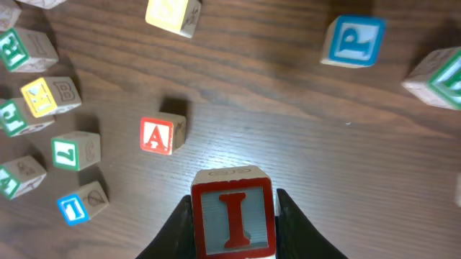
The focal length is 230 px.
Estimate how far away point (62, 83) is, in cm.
22.5
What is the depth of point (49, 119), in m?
0.24
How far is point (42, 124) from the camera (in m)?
0.24
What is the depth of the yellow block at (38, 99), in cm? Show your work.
True size ≈ 3.1 cm
Edges: (31, 83), (46, 114)
Size in pixels = sqrt((46 - 31)^2 + (114 - 83)^2) = 34 px
Distance = focal length * true size / size in pixels = 230 * 3.1 / 34 = 21.0 cm
